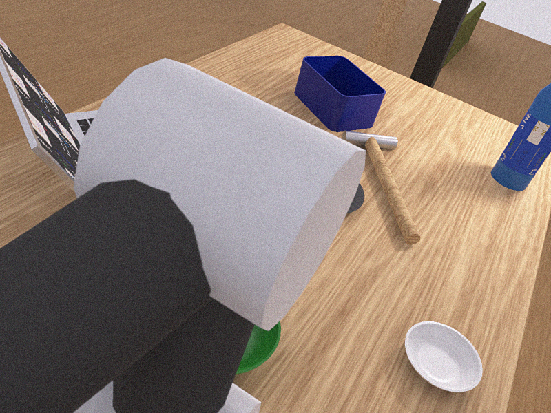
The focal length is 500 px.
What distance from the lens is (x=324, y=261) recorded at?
29.31 inches

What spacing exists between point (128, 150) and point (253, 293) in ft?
0.299

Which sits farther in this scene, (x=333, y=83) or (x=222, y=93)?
(x=333, y=83)

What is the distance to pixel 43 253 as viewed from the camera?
218 millimetres

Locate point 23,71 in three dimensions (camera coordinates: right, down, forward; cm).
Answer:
(-36.9, -19.8, 73.4)

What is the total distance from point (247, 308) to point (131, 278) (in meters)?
0.056

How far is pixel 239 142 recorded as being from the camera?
0.769ft

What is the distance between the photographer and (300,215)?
0.217 meters

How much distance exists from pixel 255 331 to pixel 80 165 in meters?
0.408

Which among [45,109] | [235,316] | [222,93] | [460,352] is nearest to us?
[222,93]

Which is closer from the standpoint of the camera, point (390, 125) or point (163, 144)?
point (163, 144)

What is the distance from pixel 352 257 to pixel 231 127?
55.5cm

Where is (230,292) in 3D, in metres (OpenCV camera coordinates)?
(-0.022, 0.041, 0.240)

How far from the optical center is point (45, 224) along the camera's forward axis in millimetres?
234

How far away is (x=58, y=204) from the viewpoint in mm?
719

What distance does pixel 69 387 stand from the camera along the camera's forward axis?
0.711 feet

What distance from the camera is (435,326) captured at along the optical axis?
0.668 meters
